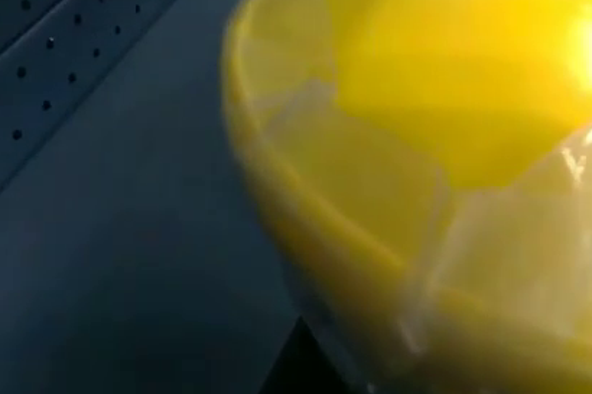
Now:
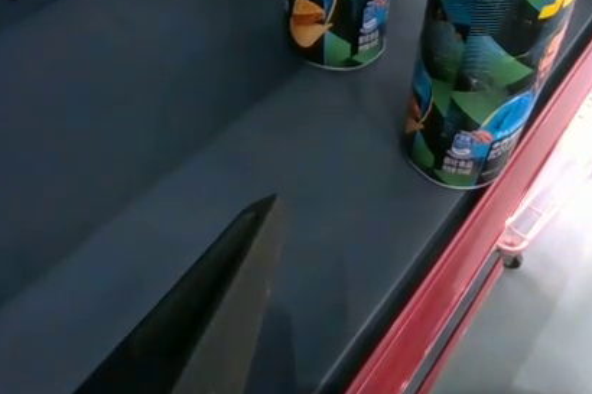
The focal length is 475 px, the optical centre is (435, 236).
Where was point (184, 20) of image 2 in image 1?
[6, 371]
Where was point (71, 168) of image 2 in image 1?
out of view
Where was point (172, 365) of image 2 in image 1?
on the gripper
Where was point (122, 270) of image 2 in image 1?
out of view
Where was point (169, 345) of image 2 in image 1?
on the gripper
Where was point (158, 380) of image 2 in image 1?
on the gripper
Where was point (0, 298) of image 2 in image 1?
out of view
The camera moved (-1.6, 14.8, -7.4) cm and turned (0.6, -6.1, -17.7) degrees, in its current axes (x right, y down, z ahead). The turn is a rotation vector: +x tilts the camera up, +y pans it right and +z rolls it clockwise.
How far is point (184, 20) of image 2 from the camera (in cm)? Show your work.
Same point in image 1: (6, 371)
Lens distortion: small
With the camera's turn undone = (6, 371) rotated by (-0.6, 6.1, 17.7) degrees = (70, 246)
Shift in y = 246 − 20 = 226 px
Pixels from centre = 246 − 236 = 10 px
Depth = (focal length × move down − pixels from centre × move ahead) / shift = (475 × 14.8 − 10 × (-7.4)) / 226 = (7030 − (-74)) / 226 = 7104 / 226 = 31.4 cm
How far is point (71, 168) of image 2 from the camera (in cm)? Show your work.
Same point in image 1: out of view, so can't triangulate
Depth ≈ 24.8 cm
